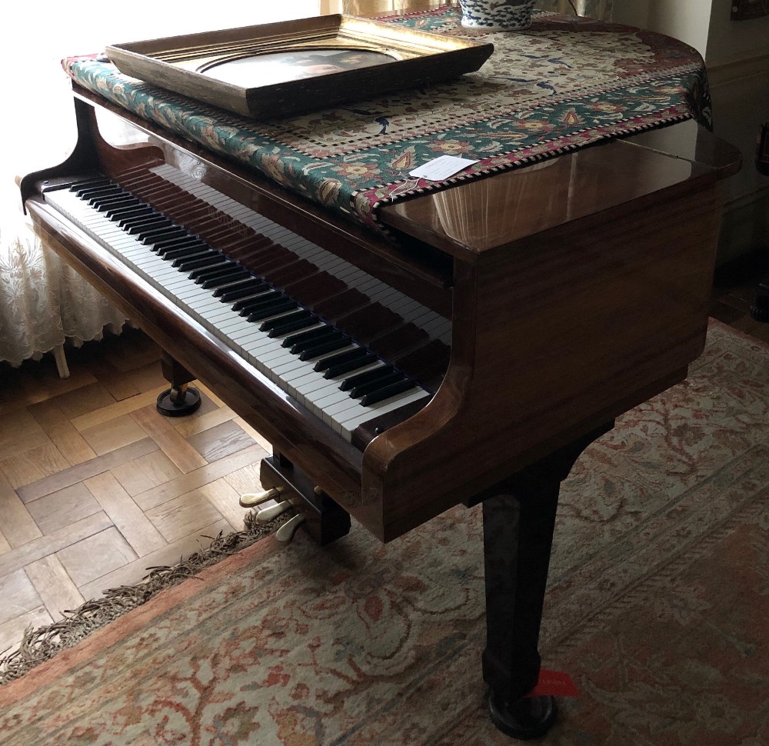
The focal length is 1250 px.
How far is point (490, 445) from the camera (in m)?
2.304
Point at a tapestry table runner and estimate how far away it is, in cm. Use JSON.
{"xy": [446, 118], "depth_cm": 267.2}
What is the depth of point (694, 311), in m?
2.553
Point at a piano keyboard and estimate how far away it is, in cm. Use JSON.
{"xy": [259, 298], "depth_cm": 273.4}
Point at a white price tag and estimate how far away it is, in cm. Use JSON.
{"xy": [441, 168], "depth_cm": 239.1}
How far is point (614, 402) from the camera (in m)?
2.500
